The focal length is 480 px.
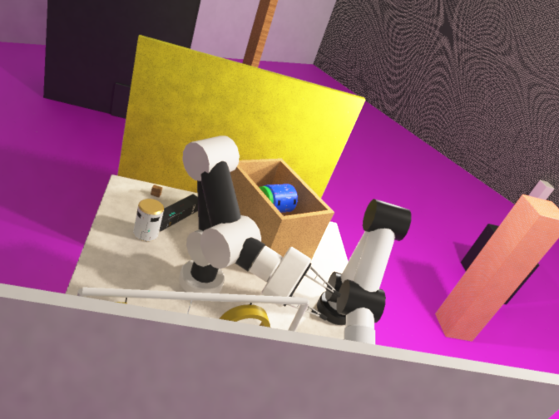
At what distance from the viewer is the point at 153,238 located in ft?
4.612

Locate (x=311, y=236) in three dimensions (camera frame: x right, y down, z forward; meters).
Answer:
(0.097, 0.082, 1.460)

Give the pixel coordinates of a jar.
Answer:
(281, 196)

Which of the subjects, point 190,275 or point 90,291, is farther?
point 190,275

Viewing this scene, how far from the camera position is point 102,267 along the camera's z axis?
1.267 m

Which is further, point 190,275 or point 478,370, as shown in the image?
point 190,275

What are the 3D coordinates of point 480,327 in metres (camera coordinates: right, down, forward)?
(1.012, 0.599, 2.453)

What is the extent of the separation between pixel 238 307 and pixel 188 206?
2.434ft

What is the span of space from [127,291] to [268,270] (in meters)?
0.353

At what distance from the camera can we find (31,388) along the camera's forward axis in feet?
2.110

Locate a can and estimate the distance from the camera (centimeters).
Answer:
[148, 219], 135.3 centimeters

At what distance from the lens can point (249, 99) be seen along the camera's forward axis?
179.4 cm

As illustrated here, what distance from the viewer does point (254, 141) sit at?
190.0cm

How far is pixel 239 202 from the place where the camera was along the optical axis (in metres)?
1.487

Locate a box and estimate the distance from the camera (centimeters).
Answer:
[179, 211], 150.5 centimeters

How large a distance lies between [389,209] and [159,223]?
65.6cm

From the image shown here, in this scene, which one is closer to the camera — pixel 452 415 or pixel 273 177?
pixel 452 415

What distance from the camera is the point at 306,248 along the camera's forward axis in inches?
58.66

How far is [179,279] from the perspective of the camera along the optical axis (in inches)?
51.70

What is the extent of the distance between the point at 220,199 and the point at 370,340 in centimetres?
47.5
